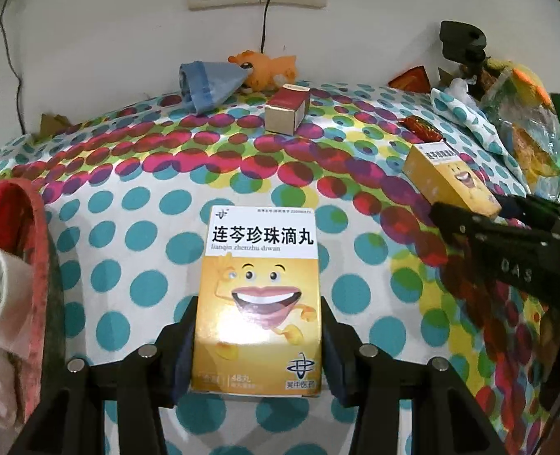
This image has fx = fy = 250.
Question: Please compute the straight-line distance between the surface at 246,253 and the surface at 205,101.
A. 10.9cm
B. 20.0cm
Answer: B. 20.0cm

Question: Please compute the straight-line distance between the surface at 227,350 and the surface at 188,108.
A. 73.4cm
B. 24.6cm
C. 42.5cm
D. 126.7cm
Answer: B. 24.6cm

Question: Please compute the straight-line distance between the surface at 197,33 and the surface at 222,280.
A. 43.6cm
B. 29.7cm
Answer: B. 29.7cm

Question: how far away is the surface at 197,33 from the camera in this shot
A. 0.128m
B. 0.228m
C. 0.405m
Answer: B. 0.228m

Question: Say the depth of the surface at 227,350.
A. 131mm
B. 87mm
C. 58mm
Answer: B. 87mm

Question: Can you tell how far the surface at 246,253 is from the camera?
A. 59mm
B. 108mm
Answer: B. 108mm

